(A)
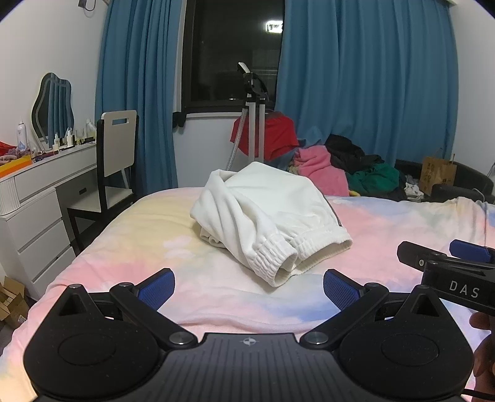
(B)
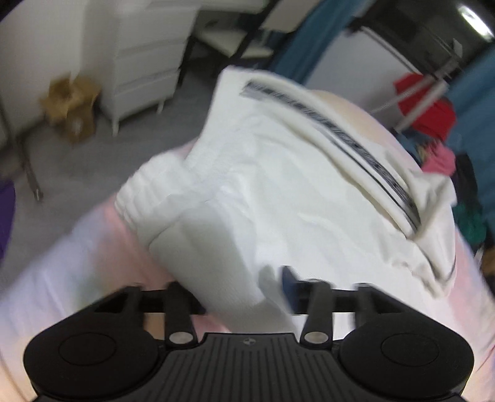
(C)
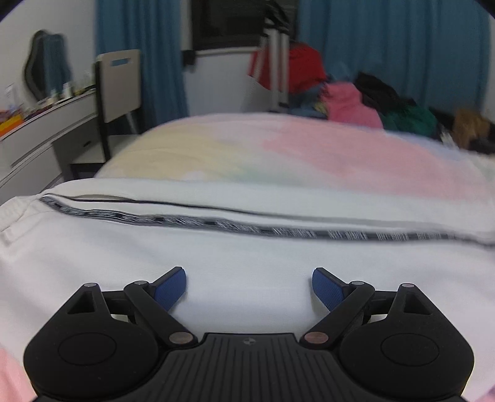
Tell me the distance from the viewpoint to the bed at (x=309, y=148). It's 0.40 m away.
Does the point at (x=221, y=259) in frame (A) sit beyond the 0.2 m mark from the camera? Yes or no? yes
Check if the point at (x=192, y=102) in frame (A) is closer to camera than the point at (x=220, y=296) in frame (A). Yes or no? no
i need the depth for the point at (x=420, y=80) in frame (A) Roughly 1.28 m from the viewpoint.
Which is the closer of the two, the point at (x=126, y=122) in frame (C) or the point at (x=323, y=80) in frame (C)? That's the point at (x=323, y=80) in frame (C).
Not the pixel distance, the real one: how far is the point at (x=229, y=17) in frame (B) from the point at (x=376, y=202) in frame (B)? I get 1.74 m.
